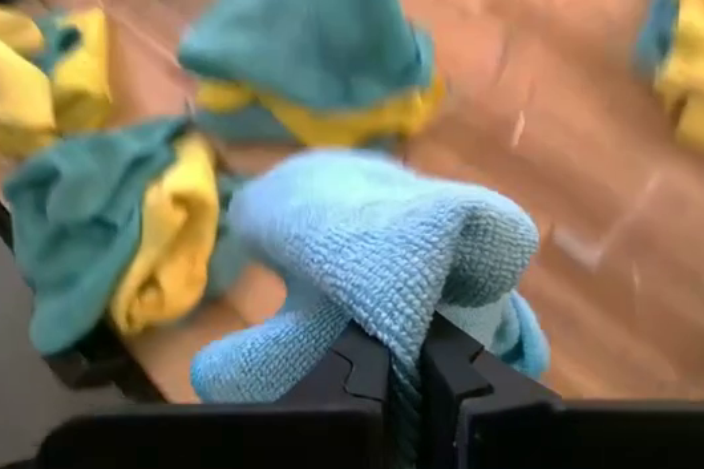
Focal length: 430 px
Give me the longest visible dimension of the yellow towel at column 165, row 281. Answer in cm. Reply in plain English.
It measures roughly 16.5 cm.
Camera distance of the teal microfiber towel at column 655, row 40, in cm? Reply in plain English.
Depth: 34.8 cm.
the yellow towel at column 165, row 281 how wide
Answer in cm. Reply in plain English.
Somewhere near 5.5 cm.
